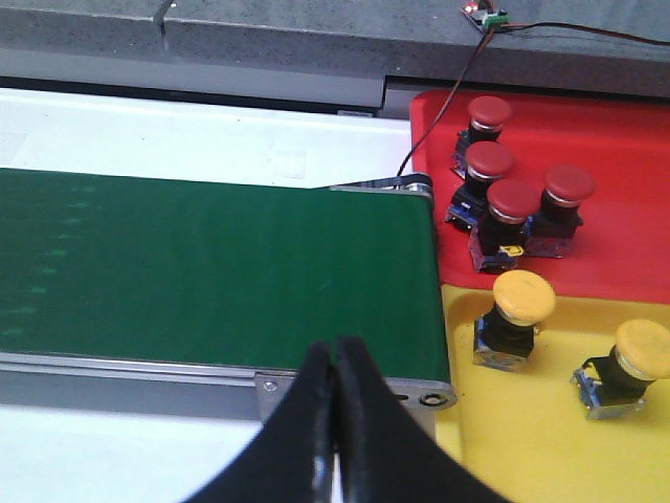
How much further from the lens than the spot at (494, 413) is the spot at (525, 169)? 6.6 in
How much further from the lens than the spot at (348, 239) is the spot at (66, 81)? 8.4 in
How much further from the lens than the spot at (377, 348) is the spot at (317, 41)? 7.7 in
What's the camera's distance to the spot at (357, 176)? 19.8 in
